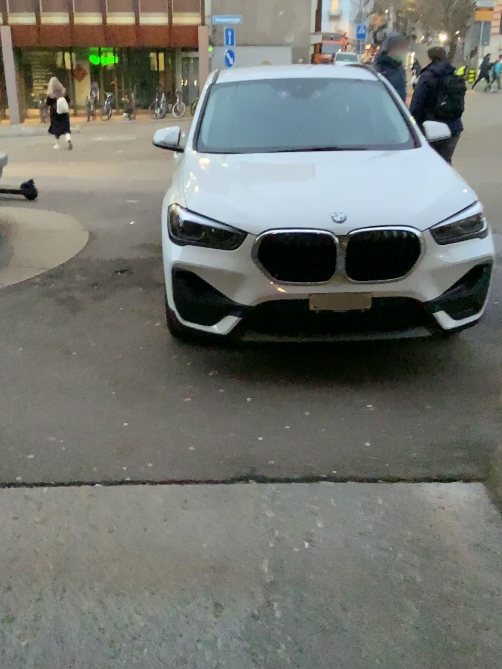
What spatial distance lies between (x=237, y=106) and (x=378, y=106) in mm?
981

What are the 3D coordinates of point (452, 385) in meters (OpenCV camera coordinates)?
(1.02, 0.26, 3.50)

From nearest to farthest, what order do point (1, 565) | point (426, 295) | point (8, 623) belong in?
point (8, 623) < point (1, 565) < point (426, 295)

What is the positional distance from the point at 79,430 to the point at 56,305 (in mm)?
1833

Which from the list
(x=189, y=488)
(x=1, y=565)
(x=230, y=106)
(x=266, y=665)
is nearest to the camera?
(x=266, y=665)

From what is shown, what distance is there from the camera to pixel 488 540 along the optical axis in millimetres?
2309

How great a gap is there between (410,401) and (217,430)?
37.8 inches

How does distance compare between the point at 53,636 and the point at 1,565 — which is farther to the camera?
the point at 1,565

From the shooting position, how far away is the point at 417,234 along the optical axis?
3.39 metres

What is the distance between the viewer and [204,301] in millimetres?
3541

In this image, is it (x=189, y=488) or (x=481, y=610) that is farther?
(x=189, y=488)

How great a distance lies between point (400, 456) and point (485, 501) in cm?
41

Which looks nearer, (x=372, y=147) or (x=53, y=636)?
(x=53, y=636)

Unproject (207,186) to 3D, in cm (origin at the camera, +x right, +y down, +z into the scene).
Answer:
(-23, -80, 367)

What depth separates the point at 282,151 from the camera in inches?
169

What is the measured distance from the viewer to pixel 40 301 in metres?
4.69

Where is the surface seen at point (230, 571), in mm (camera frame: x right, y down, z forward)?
(-64, 737, 2155)

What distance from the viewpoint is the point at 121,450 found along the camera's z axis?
286 cm

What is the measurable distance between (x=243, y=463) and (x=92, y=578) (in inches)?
33.0

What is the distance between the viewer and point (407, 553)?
7.38ft

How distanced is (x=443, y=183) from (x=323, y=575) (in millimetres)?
2341

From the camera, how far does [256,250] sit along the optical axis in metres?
3.47

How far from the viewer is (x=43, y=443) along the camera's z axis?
2.90m
